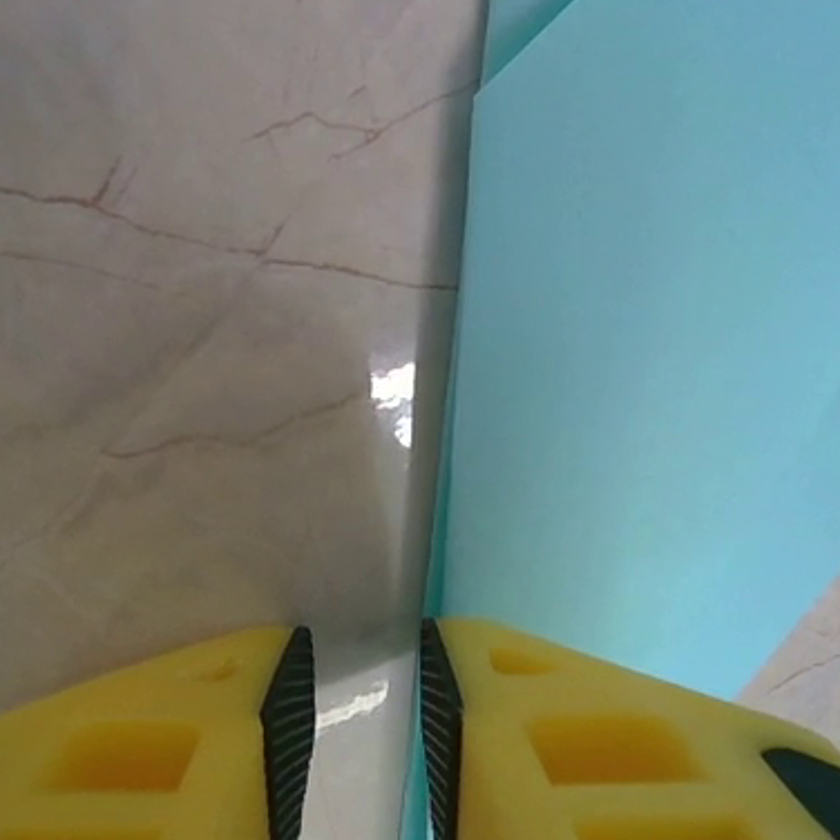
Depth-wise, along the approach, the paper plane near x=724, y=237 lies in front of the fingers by 24 mm.
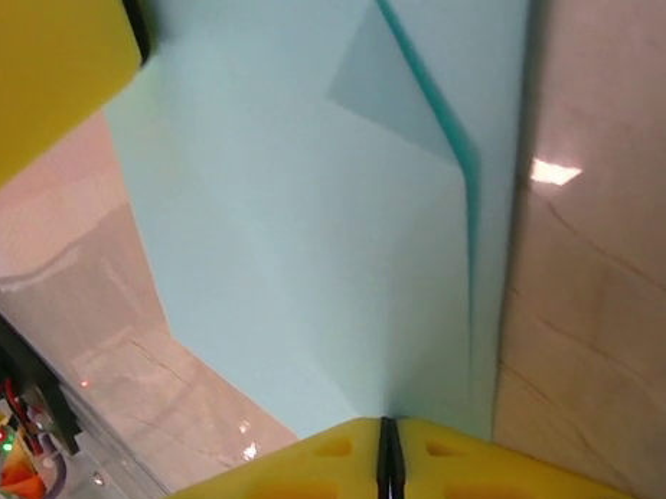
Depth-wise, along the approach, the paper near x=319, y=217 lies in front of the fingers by 6 mm.
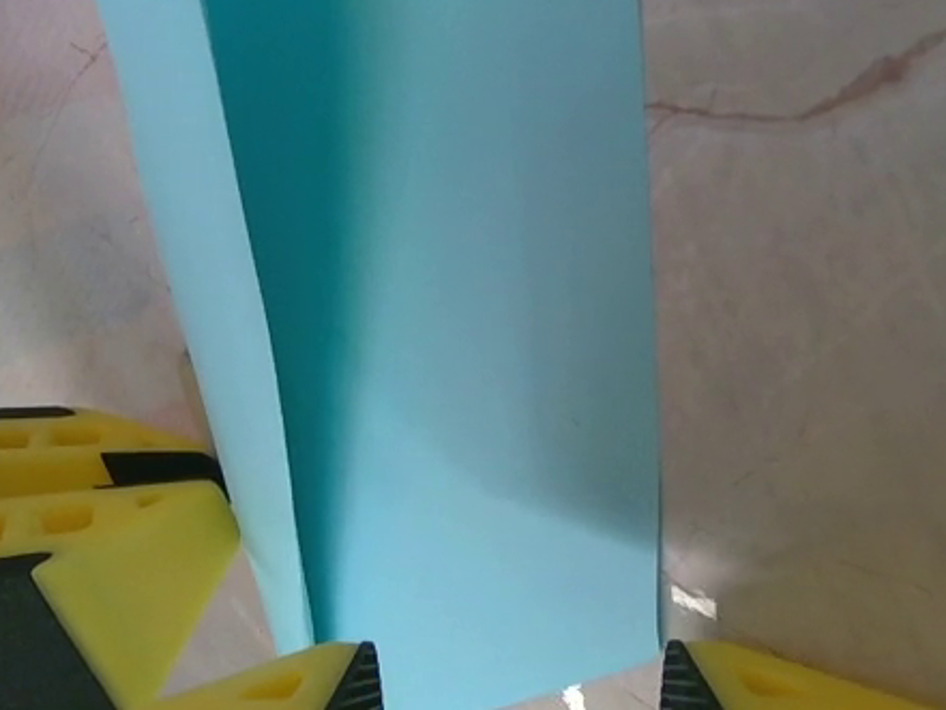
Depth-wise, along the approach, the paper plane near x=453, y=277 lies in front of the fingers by 24 mm.
